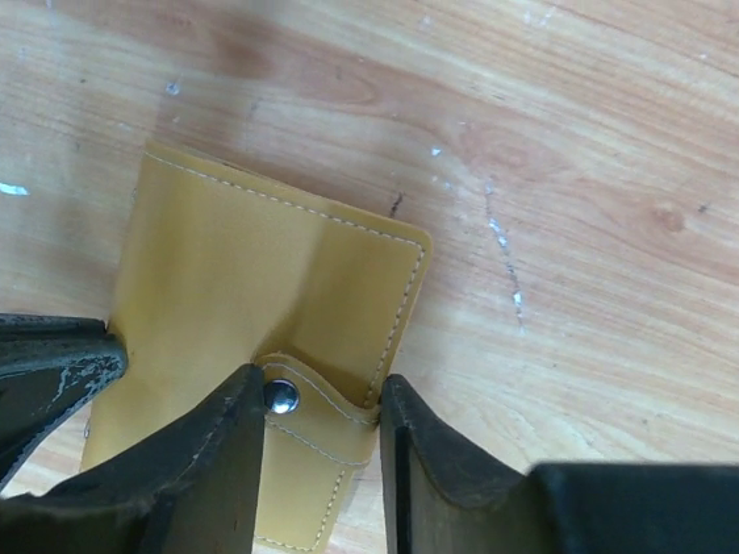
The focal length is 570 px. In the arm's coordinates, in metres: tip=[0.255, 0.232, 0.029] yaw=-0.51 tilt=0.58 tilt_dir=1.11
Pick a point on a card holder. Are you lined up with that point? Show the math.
Card holder: pixel (271, 275)
Going straight down, the gripper lands at: (322, 379)
Gap right in the picture ≈ -0.011 m
Gap up in the picture ≈ 0.028 m
Picture right, in the arm's axes = (cos(yaw), sin(yaw)) = (cos(-0.51), sin(-0.51)) = (0.873, -0.488)
Picture up, in the arm's axes = (-sin(yaw), cos(yaw)) = (0.488, 0.873)
Move = gap right × picture right + gap up × picture up = -0.011 × (0.873, -0.488) + 0.028 × (0.488, 0.873) = (0.004, 0.030) m
Goal = tip + move = (0.255, 0.232) + (0.004, 0.030) = (0.259, 0.262) m
Distance to move = √(0.004² + 0.030²) = 0.030 m
Lined up (within 0.02 m)? 0.030 ≥ 0.02, so no
